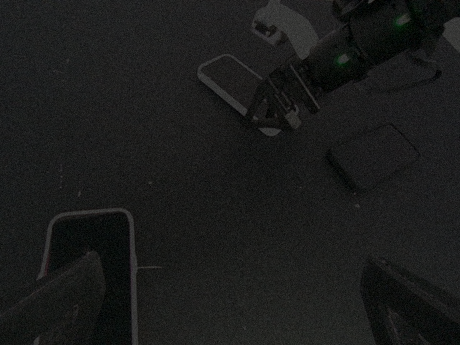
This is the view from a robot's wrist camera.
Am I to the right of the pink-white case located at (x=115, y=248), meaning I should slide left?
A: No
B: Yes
B
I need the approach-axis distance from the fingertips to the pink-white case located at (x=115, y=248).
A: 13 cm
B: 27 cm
A
